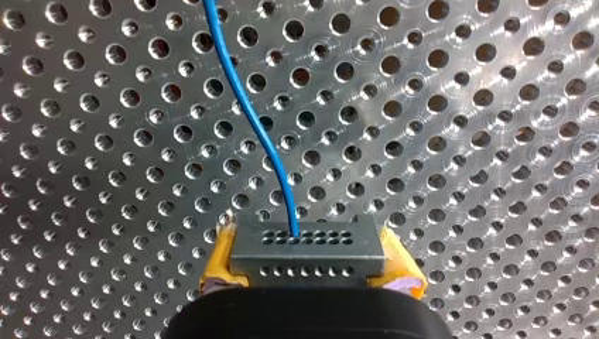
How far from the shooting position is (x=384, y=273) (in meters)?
0.112

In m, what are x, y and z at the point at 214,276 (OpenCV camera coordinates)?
(-0.024, 0.026, 0.115)

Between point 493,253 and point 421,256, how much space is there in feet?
0.132

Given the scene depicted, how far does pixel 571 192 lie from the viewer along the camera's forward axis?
8.36 inches

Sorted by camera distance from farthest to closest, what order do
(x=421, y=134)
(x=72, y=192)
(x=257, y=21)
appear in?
(x=72, y=192) > (x=421, y=134) > (x=257, y=21)

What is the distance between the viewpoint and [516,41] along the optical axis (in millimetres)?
181

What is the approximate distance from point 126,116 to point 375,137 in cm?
11.9

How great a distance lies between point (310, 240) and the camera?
11.9cm

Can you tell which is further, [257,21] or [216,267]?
[257,21]

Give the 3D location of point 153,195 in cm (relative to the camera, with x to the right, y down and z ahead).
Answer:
(-7.7, 0.7, 22.3)

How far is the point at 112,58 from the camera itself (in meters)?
0.192

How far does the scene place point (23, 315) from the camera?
0.875ft

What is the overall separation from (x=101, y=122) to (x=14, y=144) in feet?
0.158

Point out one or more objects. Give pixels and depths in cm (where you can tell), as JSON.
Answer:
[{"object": "blue cable", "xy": [246, 106]}, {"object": "grey connector", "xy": [307, 245], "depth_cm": 11.7}]

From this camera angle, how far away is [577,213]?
218 mm

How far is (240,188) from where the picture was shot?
219 mm

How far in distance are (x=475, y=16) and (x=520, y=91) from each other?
0.041m

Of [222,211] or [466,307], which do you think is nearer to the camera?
[222,211]
